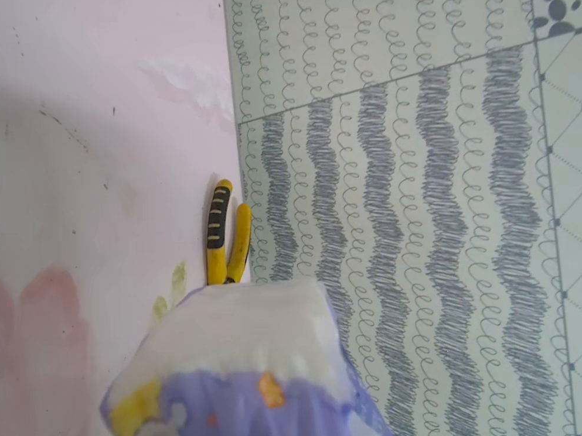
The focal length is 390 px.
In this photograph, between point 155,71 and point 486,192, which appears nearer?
point 155,71

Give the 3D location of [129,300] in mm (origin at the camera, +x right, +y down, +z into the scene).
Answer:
(-95, 46, 219)

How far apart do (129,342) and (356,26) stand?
1.205 ft

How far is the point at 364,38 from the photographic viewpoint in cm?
42.9

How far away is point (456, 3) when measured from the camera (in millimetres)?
401

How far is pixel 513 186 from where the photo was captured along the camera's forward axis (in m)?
0.38

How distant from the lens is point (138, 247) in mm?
233

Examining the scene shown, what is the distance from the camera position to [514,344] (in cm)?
37.9

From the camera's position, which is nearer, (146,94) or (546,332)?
(146,94)

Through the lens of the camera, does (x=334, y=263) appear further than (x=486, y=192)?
Yes

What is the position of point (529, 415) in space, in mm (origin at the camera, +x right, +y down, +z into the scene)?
(212, 168, 374)

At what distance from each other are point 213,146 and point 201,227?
0.237ft

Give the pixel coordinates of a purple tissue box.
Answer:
[235,421]

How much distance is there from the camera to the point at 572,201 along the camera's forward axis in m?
0.37

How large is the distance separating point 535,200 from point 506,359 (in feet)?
0.45

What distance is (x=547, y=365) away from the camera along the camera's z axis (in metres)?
0.37

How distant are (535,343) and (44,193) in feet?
1.32

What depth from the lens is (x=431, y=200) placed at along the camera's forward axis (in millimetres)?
405
